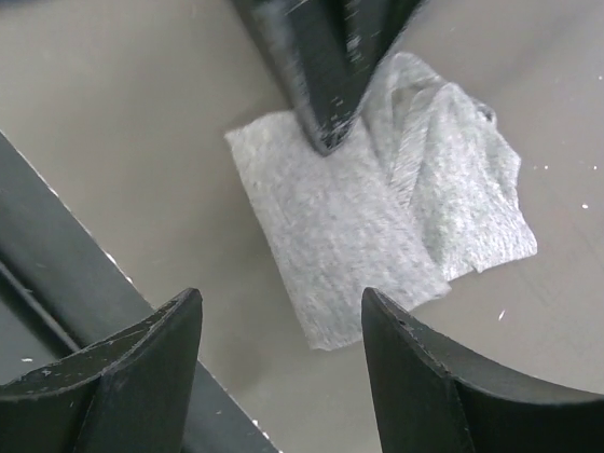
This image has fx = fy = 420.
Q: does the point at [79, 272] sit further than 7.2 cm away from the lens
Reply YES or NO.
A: YES
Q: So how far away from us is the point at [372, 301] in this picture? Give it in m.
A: The point at [372, 301] sits about 0.133 m away.
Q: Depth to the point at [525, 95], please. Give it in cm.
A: Roughly 21.2 cm from the viewpoint.
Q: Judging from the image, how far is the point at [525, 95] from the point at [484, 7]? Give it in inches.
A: They're about 1.8 in apart.
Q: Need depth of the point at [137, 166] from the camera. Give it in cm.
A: Around 17.2 cm.
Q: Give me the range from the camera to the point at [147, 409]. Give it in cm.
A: It's about 8.8 cm away.
